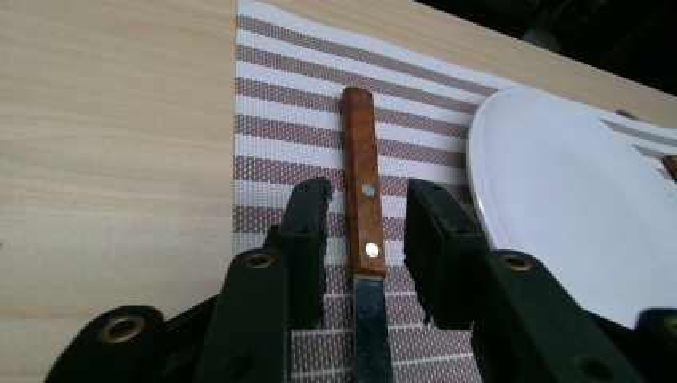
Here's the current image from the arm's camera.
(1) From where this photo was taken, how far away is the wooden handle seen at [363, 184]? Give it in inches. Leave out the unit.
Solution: 5.7
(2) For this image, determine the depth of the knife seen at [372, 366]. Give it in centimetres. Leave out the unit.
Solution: 11.7
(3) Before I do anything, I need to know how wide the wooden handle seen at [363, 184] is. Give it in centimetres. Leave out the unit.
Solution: 1.4
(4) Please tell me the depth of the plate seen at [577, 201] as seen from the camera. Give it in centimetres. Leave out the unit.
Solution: 21.5
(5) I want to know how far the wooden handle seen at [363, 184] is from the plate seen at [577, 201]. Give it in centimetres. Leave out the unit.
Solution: 15.7
